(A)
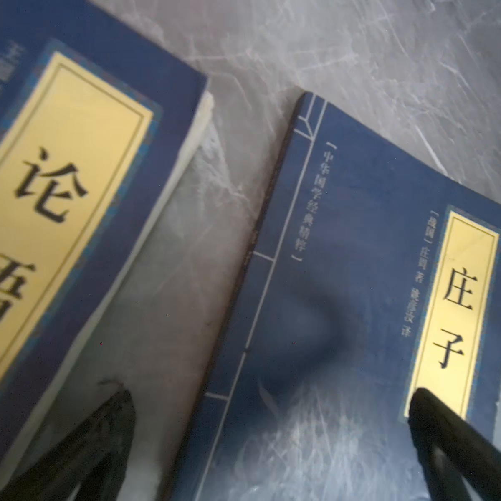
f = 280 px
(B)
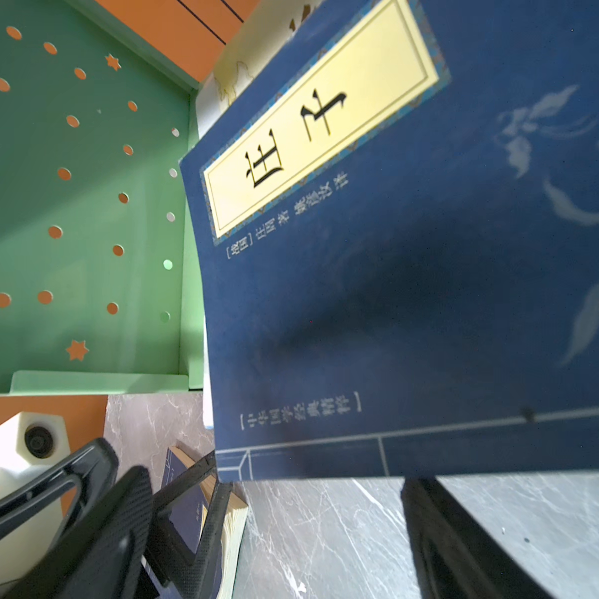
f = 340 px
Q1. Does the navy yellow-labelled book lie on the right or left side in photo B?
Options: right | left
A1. right

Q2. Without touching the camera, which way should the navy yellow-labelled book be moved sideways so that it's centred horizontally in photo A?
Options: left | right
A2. left

